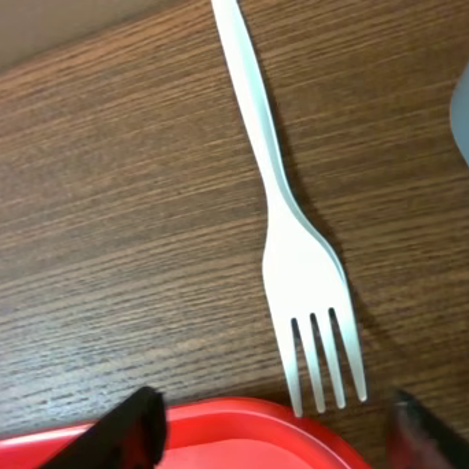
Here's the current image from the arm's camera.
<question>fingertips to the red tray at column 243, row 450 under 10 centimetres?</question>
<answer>Yes.</answer>
